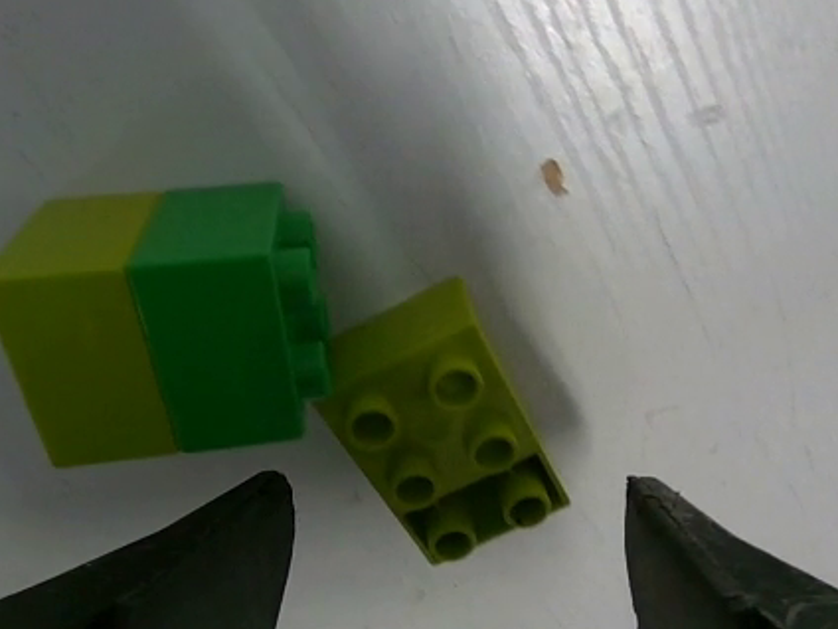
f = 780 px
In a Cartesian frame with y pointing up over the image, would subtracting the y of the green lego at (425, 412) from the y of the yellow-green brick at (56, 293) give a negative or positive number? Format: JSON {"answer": "positive"}
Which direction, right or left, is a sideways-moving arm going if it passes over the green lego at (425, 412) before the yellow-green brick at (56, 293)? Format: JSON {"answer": "left"}
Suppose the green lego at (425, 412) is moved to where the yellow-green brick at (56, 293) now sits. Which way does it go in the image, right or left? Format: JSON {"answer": "left"}
